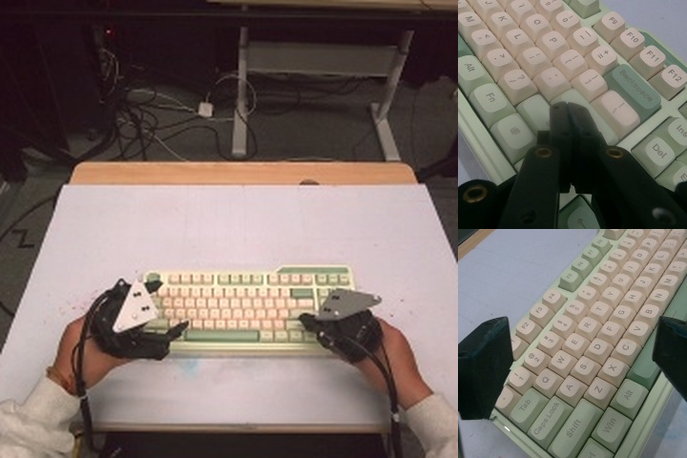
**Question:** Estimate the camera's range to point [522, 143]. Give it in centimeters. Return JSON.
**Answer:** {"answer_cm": 10.0}

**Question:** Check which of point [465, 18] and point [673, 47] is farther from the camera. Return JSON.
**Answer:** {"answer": "point [673, 47]"}

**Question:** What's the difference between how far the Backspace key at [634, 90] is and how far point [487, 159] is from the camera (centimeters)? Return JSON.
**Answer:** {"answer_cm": 2.9}

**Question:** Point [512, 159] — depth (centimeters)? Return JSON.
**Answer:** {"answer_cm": 10.1}

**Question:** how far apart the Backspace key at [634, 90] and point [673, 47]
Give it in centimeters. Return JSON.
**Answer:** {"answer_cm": 12.5}

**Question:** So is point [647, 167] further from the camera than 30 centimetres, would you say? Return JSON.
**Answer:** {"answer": false}

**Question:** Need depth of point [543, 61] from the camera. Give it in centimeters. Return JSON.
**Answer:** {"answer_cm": 12.6}

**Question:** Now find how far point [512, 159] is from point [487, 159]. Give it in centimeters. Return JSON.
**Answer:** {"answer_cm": 1.3}

